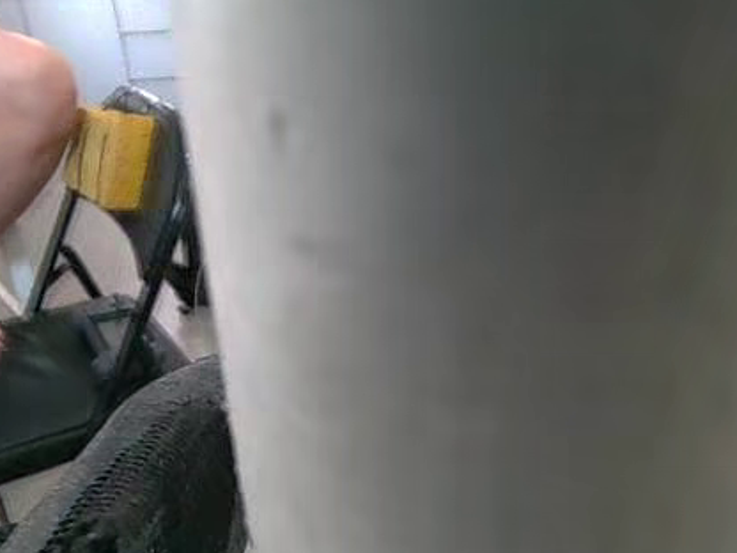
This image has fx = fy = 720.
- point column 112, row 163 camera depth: 103.3cm.
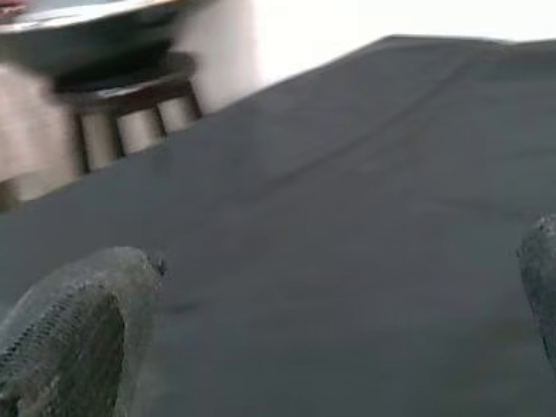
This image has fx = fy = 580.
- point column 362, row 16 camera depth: 79.2cm.
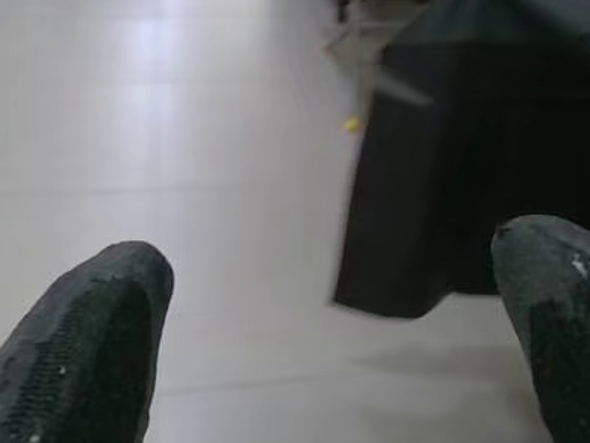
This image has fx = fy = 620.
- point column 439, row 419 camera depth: 89.6cm.
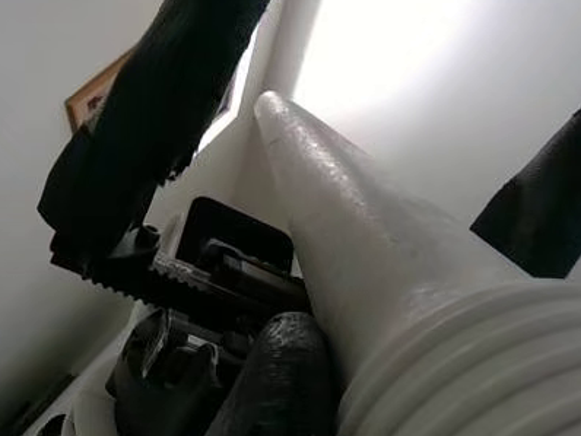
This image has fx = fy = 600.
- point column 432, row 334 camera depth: 6.9cm.
